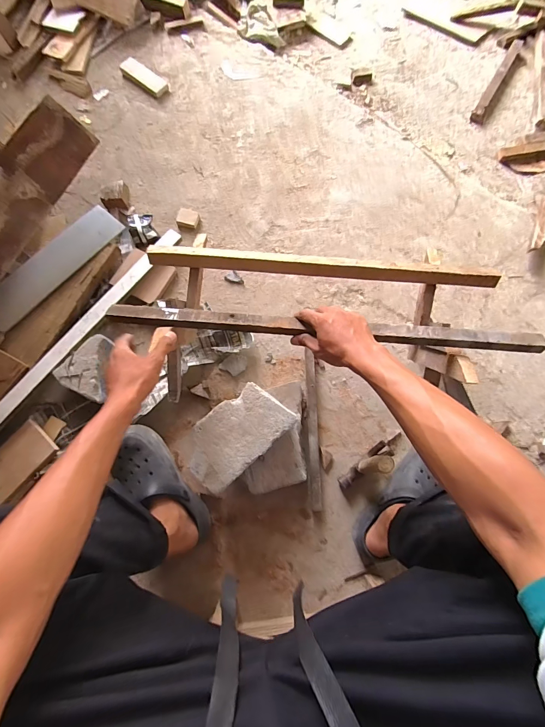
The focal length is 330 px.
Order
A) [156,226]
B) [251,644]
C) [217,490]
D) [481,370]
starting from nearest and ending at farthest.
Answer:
1. [251,644]
2. [217,490]
3. [481,370]
4. [156,226]

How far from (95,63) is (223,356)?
3.429 feet

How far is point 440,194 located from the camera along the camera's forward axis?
35.20 inches

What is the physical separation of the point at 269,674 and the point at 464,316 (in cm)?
79.2

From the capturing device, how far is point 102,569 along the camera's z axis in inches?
15.87

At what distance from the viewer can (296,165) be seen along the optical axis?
3.049 feet

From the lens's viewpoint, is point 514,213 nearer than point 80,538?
No

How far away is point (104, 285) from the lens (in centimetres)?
82.0

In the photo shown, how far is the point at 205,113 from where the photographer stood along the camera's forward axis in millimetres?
977

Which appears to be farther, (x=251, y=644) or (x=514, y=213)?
(x=514, y=213)

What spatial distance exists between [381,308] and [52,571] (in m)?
0.77

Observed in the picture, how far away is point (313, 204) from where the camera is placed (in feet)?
2.94

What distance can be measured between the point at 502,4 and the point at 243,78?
0.91 metres

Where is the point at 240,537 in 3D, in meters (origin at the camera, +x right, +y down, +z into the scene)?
(-0.068, 0.364, 0.692)

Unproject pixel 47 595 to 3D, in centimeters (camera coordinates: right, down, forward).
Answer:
(-19.0, 19.6, 27.8)

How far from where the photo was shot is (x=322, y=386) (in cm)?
76.9

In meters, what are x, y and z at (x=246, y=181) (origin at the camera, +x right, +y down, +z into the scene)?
(-0.072, -0.504, 0.916)

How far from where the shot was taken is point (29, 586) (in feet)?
0.88

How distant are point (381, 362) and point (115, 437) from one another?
334mm

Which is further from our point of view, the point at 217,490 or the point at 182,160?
the point at 182,160

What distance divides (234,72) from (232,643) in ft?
4.47

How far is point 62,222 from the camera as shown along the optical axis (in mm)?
895

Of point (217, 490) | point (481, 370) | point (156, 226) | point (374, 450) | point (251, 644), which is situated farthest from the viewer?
point (156, 226)
